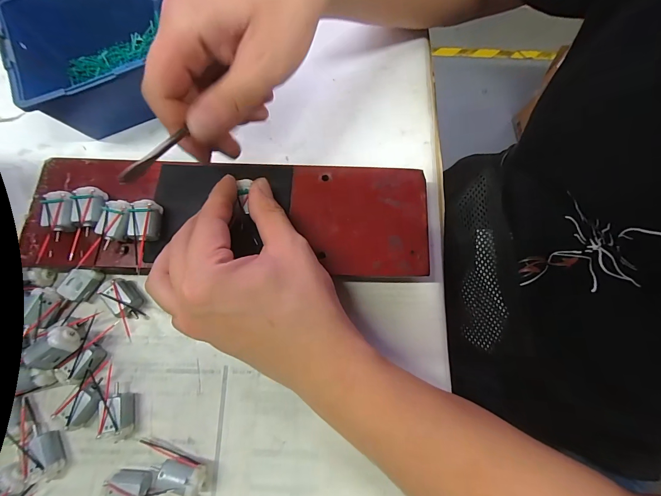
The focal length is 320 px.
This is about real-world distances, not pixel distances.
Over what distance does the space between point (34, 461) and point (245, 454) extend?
0.128m

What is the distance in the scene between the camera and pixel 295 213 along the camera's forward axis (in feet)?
0.756

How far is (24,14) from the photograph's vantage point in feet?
0.822

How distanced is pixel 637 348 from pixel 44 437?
0.471m

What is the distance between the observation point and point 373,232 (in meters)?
0.230

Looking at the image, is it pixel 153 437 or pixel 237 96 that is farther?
pixel 153 437

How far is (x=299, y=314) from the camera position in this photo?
16.1 centimetres

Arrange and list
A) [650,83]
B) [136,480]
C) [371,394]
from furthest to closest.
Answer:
[650,83], [136,480], [371,394]

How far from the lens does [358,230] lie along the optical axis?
231mm

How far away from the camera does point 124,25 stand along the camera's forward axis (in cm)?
28.6

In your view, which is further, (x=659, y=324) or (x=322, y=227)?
(x=659, y=324)

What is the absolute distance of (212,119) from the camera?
16.7cm

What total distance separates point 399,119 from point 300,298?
7.81 inches

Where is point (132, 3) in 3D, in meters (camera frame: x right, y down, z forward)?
(-0.171, -0.212, 0.274)

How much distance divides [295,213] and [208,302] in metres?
0.097

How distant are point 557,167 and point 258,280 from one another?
1.065 feet

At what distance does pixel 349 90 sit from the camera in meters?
0.291

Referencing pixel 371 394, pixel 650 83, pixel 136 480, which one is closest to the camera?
pixel 371 394

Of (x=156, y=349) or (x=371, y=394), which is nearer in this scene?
(x=371, y=394)

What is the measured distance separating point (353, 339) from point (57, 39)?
1.154 feet

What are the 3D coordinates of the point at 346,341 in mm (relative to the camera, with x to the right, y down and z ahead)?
(9, 49, 164)

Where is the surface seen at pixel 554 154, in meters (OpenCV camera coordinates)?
(0.225, -0.094, 0.318)

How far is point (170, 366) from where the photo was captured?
229mm
